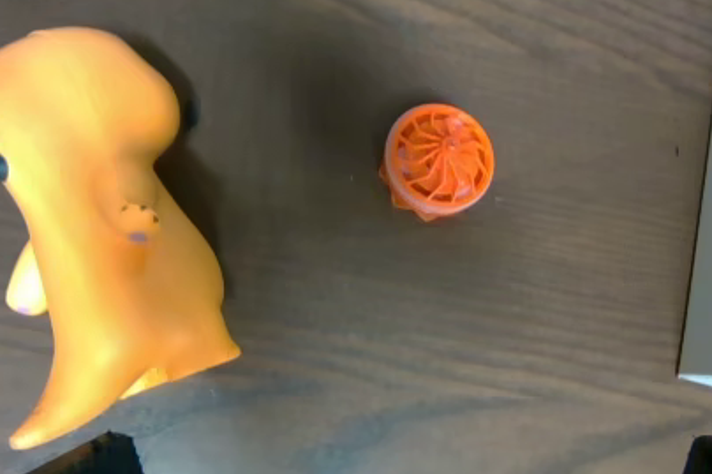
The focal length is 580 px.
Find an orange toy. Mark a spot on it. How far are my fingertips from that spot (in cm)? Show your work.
Where the fingertips would meet: at (397, 466), depth: about 9.5 cm
Orange toy: at (71, 115), depth: about 19.3 cm
Ahead = object depth - fingertip depth = 19.3 - 9.5 = 9.8 cm
Right of the fingertips: about -11.2 cm
Down from the fingertips: about -8.4 cm
Distance = sqrt(ahead^2 + right^2 + down^2) = sqrt(9.8^2 + (-11.2)^2 + (-8.4)^2) = 17.1 cm
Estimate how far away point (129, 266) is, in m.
0.183
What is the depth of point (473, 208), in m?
0.289
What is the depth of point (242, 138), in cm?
26.5
